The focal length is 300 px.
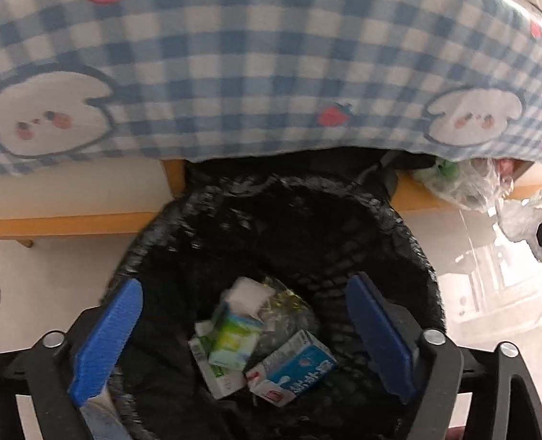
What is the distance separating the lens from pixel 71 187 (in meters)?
0.26

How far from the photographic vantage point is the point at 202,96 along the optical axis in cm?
15.6

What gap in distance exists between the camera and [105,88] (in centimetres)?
13.5

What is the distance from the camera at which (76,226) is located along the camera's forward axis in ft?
1.04

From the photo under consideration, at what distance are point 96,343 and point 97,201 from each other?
27.5 centimetres

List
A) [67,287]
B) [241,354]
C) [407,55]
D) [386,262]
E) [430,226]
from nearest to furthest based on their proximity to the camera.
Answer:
1. [407,55]
2. [386,262]
3. [241,354]
4. [67,287]
5. [430,226]

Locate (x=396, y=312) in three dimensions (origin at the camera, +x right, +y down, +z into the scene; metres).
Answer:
(0.041, 0.030, 0.087)

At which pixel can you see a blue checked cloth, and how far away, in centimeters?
[246, 56], 13.6 centimeters

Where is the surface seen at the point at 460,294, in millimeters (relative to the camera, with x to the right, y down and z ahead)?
(398, 159, 511)

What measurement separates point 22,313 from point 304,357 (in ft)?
1.67

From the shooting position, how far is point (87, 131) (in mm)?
160

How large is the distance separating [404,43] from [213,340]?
0.38 meters

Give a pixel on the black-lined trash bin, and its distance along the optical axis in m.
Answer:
(414, 253), 0.238 m

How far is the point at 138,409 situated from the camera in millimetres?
168

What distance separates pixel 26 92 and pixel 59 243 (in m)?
0.45

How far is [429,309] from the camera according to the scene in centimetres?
22.4

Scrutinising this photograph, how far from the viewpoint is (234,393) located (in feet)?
1.16

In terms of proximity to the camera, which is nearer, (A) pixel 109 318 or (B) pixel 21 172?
(A) pixel 109 318

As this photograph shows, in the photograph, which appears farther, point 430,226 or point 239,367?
point 430,226
